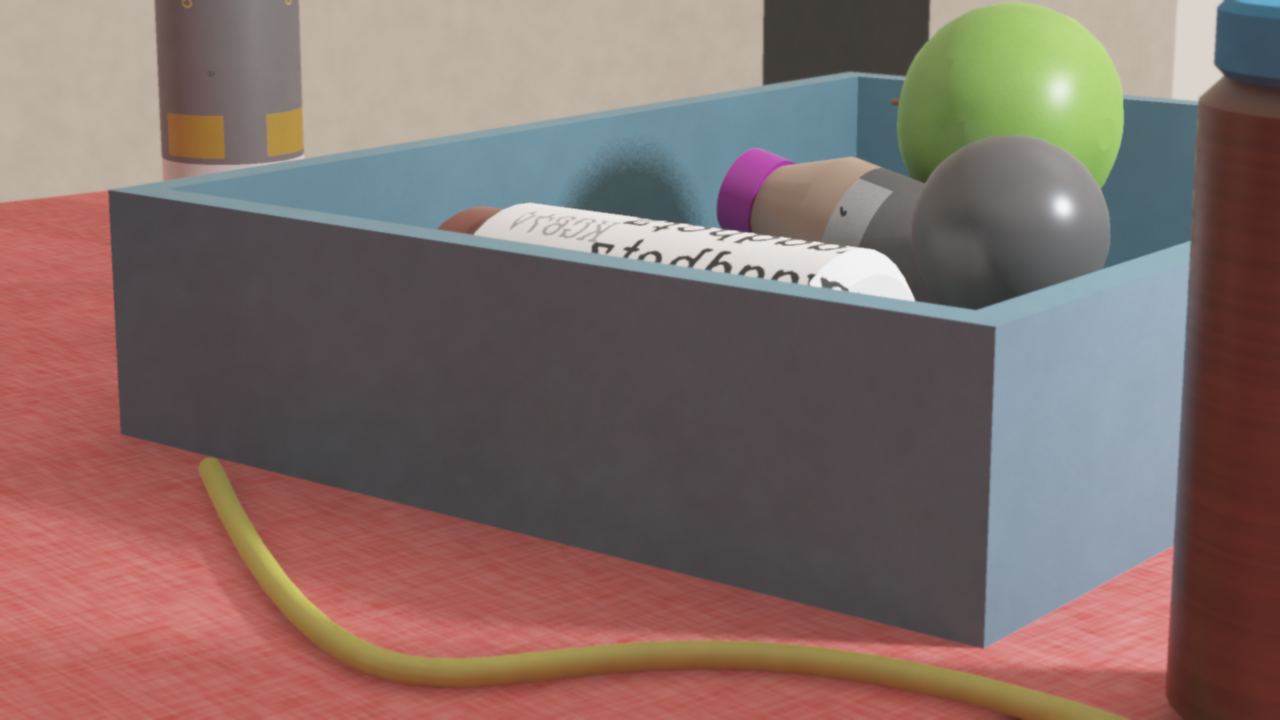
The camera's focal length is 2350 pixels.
(1) So how much further back is pixel (385, 99) than the ball seen at (1007, 222), then, in inches? Return JSON.
Solution: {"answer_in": 158.0}
(2) depth from camera for pixel (293, 522)
(in inches) Return JSON.
Solution: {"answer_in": 24.7}
(3) So which is further, pixel (1112, 253) or pixel (294, 518)? Return JSON.
Solution: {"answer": "pixel (1112, 253)"}
(4) Let me know the depth of pixel (511, 67). (in inches) Return JSON.
Solution: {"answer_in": 191.1}
(5) Pixel (1266, 311) is how far from the camera, in inches? Return JSON.
Solution: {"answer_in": 17.5}
